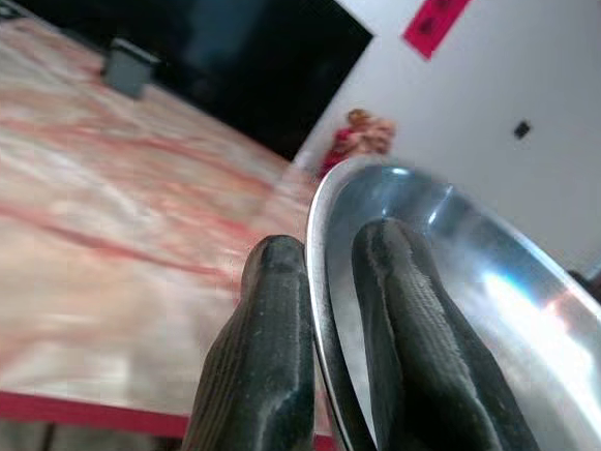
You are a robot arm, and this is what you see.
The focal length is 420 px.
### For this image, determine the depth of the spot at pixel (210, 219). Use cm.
Roughly 46.5 centimetres

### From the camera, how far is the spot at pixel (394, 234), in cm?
Roughly 9.0 centimetres

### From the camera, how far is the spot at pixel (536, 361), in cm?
Roughly 18.8 centimetres

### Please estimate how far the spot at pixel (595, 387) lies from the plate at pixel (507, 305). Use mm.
Roughly 48 millimetres

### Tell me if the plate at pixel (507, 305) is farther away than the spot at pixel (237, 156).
No

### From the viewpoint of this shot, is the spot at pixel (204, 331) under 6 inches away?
No

